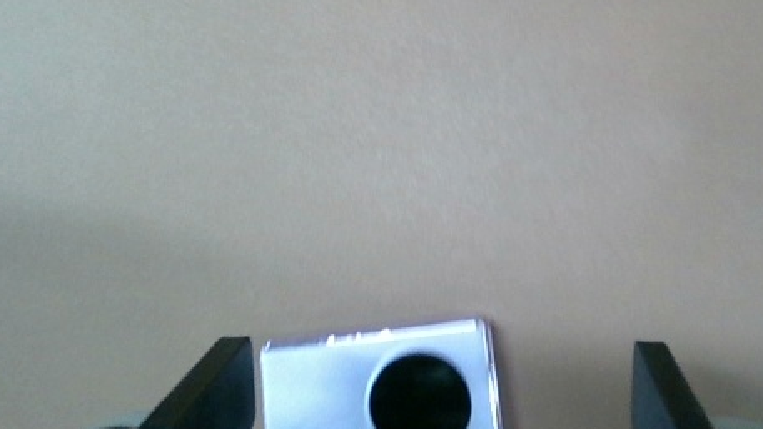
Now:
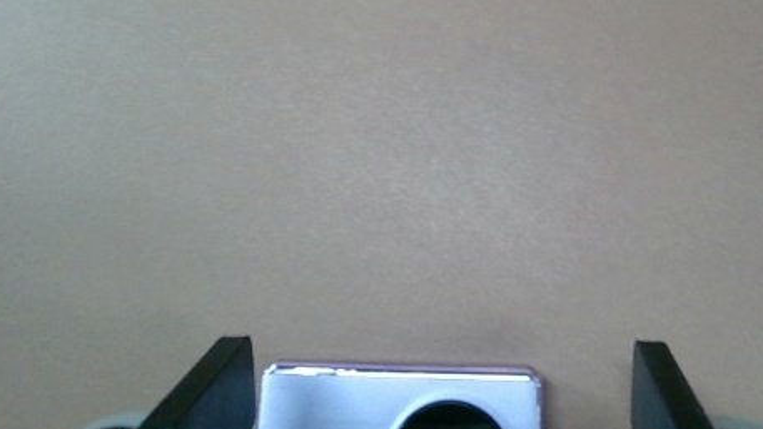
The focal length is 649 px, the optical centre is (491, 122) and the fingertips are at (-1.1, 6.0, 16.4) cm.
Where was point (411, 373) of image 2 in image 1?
[381, 334]
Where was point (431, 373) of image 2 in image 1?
[397, 331]
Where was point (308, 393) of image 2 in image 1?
[299, 363]
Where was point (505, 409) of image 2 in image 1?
[459, 355]
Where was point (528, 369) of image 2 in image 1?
[479, 318]
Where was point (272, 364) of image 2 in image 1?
[265, 344]
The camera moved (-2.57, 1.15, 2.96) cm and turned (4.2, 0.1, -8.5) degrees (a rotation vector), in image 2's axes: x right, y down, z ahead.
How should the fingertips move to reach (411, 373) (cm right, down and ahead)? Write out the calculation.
Same point in image 1: (381, 334)
Lens distortion: small
With the camera's turn undone = (381, 334) rotated by (-4.2, -0.1, 8.5) degrees = (342, 369)
Disparity in x = 342 - 411 = -69 px
Pixels from centre = 342 - 491 = -149 px
Depth = (focal length * move right - pixels from centre * move ahead) / disparity = (649 * (-2.57) - (-149) * 2.96) / (-69) = (-1667.93 - (-441.04)) / (-69) = -1226.89 / (-69) = 17.8 cm
Right of the camera = (x - centre x) * depth / focal length = (411 - 491) * 17.8 / 649 = -2.2 cm
Down from the camera = (y - centre y) * depth / focal length = (373 - 122) * 17.8 / 649 = 6.9 cm
Offset = (right, down, depth) - fingertips = (-2.2, 6.9, 17.8) - (-1.1, 6.0, 16.4) = (-1.1, 0.9, 1.4) cm
Would the fingertips close on that exact spot? maybe
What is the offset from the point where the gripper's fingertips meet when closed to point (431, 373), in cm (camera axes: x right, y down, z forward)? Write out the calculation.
Same point in image 1: (397, 331)
Lens distortion: small
With the camera's turn undone = (397, 331) rotated by (-4.2, -0.1, 8.5) degrees = (359, 368)
Disparity in x = 359 - 431 = -72 px
Pixels from centre = 359 - 491 = -132 px
Depth = (focal length * move right - pixels from centre * move ahead) / disparity = (649 * (-2.57) - (-132) * 2.96) / (-72) = (-1667.93 - (-390.72)) / (-72) = -1277.21 / (-72) = 17.7 cm
Right of the camera = (x - centre x) * depth / focal length = (431 - 491) * 17.7 / 649 = -1.6 cm
Down from the camera = (y - centre y) * depth / focal length = (373 - 122) * 17.7 / 649 = 6.8 cm
Offset = (right, down, depth) - fingertips = (-1.6, 6.8, 17.7) - (-1.1, 6.0, 16.4) = (-0.5, 0.8, 1.3) cm
Would the fingertips close on that exact spot? maybe
